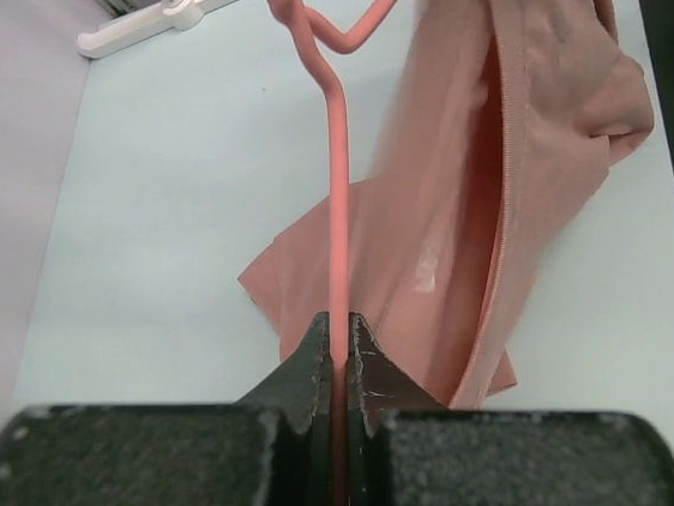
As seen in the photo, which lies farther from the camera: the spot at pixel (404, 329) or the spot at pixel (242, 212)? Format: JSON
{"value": "spot at pixel (242, 212)"}
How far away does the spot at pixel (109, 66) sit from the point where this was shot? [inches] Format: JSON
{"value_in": 27.4}
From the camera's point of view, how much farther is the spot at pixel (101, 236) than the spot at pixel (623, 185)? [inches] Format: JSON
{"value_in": 8.7}
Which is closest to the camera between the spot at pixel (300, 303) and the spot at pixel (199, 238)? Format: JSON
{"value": "spot at pixel (300, 303)"}
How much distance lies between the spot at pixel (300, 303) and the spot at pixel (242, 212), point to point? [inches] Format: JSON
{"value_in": 5.7}
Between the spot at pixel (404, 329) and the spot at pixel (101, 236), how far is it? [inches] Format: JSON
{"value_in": 20.5}
